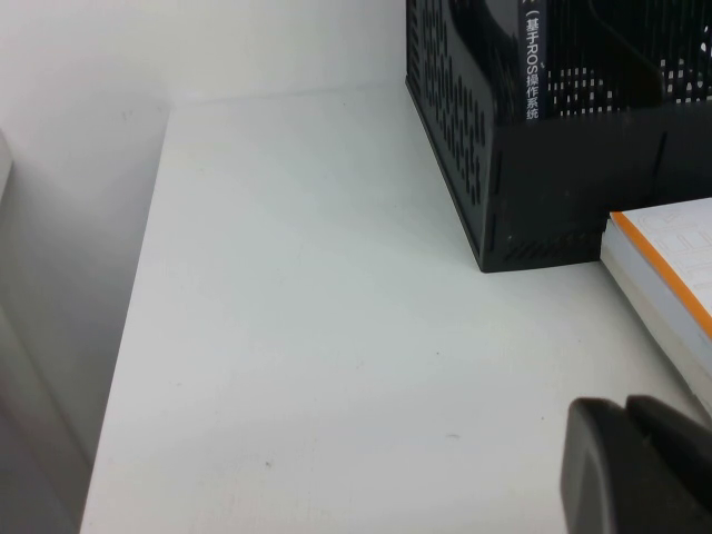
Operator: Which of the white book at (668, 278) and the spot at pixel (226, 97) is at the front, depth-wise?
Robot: the white book at (668, 278)
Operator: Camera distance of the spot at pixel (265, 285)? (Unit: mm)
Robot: around 388 millimetres
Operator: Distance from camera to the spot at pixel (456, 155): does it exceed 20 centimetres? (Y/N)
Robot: Y
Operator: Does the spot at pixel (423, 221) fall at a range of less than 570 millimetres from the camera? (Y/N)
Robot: Y
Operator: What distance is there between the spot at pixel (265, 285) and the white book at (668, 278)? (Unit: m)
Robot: around 0.210 metres
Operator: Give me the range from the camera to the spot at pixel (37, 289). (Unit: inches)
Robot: around 26.1 inches
